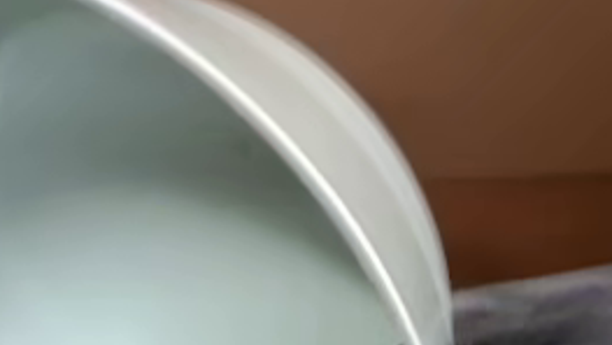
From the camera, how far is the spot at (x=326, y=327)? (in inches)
The spot at (x=326, y=327) appears at a camera distance of 5.5 in.

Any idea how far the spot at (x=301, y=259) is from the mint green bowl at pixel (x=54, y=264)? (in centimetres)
Taking depth into account, the spot at (x=301, y=259) and the mint green bowl at pixel (x=54, y=264) are 4.4 cm apart.

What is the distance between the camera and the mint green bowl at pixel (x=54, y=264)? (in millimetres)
The mint green bowl at pixel (x=54, y=264) sits 147 mm from the camera.

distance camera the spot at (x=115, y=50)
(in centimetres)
Seen from the camera, the spot at (x=115, y=50) lies at a depth of 13.6 cm.

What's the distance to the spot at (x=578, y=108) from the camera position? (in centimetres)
Along the camera's viewing axis, the spot at (x=578, y=108) is 57.3 cm out.

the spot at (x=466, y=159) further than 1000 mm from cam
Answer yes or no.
no

